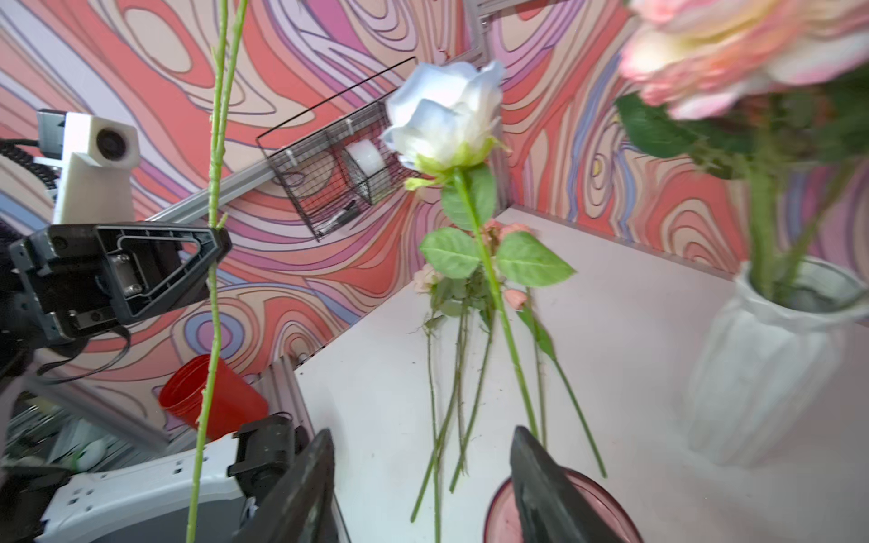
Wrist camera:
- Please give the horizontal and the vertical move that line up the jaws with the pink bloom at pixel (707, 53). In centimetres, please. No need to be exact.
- right by 10 cm, then up by 10 cm
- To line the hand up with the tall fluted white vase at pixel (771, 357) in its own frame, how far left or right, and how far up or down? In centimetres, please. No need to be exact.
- right by 29 cm, then down by 8 cm
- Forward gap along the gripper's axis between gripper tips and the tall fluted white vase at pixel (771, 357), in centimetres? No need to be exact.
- 13 cm
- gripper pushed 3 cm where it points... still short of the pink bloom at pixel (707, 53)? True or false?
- true
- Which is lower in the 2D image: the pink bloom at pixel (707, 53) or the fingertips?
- the fingertips
